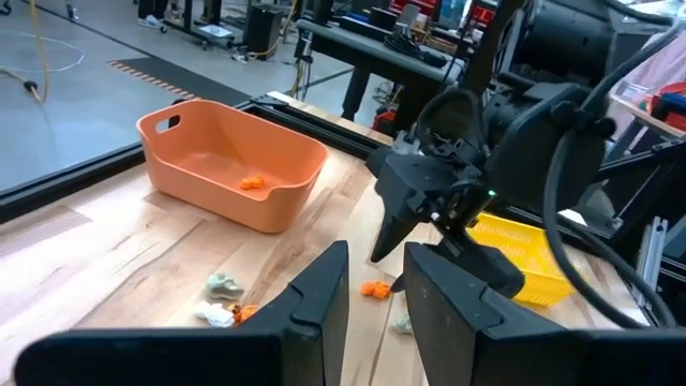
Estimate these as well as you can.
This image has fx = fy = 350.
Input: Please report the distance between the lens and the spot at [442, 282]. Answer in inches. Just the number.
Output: 3.0
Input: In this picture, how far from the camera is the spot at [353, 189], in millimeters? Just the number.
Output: 557
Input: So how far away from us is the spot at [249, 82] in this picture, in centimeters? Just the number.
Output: 335.4
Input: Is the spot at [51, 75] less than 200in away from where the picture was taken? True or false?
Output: True.
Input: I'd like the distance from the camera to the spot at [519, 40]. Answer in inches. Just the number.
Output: 10.2
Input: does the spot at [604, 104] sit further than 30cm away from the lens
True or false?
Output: False.
